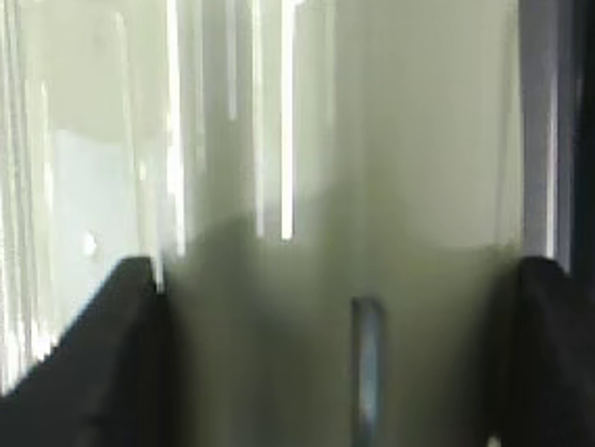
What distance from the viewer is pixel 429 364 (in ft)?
0.340

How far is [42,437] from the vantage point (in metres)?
0.085

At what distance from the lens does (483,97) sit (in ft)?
0.330

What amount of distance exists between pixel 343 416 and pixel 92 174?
0.169 feet

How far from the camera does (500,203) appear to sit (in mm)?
105

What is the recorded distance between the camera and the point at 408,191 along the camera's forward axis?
0.323ft

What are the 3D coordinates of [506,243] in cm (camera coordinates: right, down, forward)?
(2.2, 0.2, 10.8)

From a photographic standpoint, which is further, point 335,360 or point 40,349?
point 40,349

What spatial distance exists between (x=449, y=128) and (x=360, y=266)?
0.052 feet

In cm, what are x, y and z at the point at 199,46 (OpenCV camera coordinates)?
(-1.0, -1.8, 10.1)

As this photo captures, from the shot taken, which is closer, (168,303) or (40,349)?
(168,303)

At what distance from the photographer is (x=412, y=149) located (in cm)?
9.8

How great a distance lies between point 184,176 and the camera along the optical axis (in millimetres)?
106

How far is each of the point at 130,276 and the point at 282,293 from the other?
0.021m

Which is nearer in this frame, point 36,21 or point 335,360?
point 335,360

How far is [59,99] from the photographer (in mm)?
141

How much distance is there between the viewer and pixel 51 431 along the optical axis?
8.6cm

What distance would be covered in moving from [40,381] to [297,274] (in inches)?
0.99

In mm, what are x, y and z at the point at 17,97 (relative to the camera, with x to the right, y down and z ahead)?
(-42, -19, 155)
